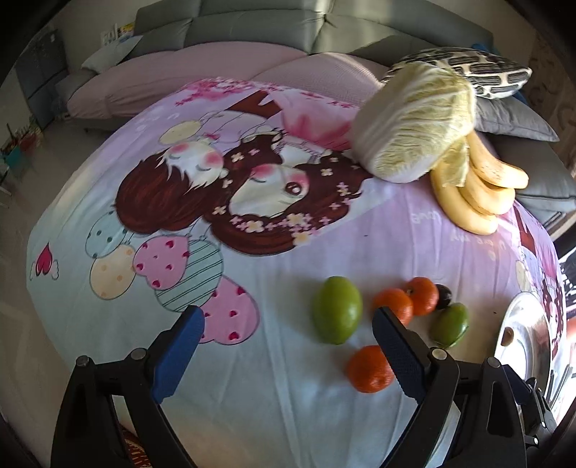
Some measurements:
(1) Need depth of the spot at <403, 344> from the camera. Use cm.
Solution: about 7.7cm
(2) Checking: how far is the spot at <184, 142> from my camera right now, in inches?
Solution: about 10.0in
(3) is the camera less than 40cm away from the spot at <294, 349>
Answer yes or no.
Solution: yes
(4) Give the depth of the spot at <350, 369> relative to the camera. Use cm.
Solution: about 14.5cm
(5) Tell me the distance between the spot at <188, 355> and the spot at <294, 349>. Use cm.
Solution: about 9.9cm
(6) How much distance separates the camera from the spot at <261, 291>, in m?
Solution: about 0.186m
